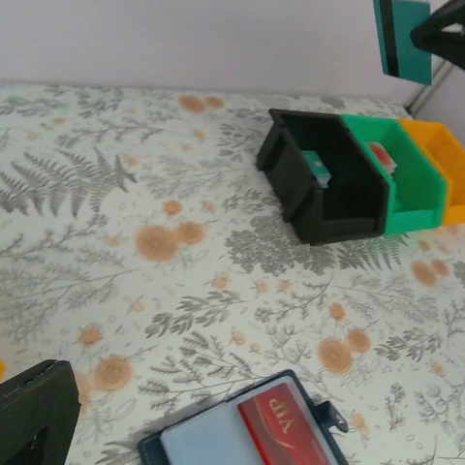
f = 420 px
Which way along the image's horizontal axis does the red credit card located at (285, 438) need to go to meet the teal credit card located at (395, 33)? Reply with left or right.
Right.
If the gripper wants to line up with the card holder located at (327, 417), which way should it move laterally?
Right.
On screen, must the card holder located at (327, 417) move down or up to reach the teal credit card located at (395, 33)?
Up.
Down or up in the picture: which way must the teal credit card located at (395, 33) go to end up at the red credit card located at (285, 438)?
Down.
